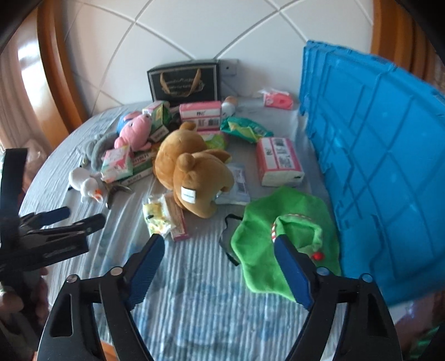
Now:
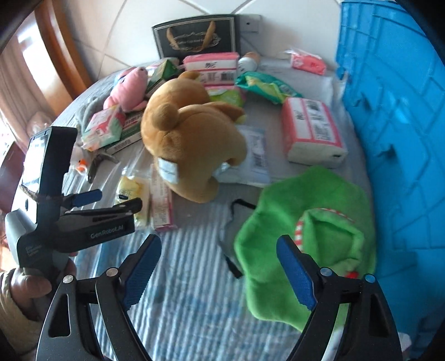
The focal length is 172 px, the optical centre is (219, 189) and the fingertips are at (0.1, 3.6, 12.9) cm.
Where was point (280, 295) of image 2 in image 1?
[268, 273]
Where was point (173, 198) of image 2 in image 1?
[184, 216]
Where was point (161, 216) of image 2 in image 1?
[178, 229]
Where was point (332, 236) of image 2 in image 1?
[297, 230]
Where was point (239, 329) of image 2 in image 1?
[243, 303]
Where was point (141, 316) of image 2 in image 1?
[166, 305]
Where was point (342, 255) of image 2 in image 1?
[307, 242]
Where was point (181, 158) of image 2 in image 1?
[197, 187]
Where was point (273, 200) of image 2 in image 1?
[254, 212]
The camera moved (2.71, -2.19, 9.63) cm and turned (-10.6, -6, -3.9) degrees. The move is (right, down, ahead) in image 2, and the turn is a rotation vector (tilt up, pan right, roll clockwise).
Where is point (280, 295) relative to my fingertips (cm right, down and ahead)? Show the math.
Match in image 1: (268, 273)
Lens distortion: too large to triangulate
Estimated depth ≈ 14.6 cm
Right of the camera ≈ 6.4 cm
Down from the camera ≈ 11.2 cm
From the fingertips = (right, down, depth) − fingertips = (6.4, 11.2, 14.6) − (0.1, 3.6, 12.9) = (6.3, 7.6, 1.7) cm
Between the fingers? no
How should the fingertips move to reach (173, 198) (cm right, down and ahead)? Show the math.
Match in image 1: (184, 216)
Lens distortion: small
With the camera's turn undone = (184, 216) rotated by (10.6, 6, 3.9) degrees = (202, 182)
Parallax in x = 202 − 173 = 29 px
Pixels from centre = 202 − 219 = -17 px
Depth = (focal length × move right − pixels from centre × move ahead) / parallax = (172 × 2.71 − (-17) × 9.63) / 29 = (466.12 − (-163.71)) / 29 = 629.83 / 29 = 21.7 cm
Right of the camera ≈ -6.0 cm
Down from the camera ≈ 1.2 cm
From the fingertips = (right, down, depth) − fingertips = (-6.0, 1.2, 21.7) − (0.1, 3.6, 12.9) = (-6.1, -2.4, 8.8) cm
Between the fingers? no
